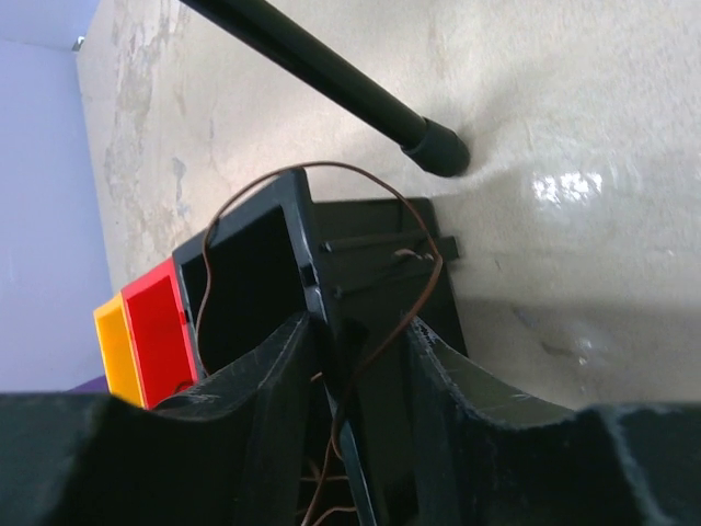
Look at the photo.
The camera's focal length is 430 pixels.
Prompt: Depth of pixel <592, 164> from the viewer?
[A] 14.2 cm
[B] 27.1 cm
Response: A

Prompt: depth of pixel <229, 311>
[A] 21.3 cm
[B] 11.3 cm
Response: A

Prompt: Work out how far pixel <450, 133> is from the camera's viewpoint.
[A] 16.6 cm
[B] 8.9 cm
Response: A

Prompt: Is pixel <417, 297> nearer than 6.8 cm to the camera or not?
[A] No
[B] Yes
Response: A

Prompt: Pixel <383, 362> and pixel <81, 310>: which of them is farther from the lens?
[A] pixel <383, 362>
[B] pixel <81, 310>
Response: B

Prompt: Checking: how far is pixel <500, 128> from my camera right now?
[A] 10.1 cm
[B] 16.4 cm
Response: B

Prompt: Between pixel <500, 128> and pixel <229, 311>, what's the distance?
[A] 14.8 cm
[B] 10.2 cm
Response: A

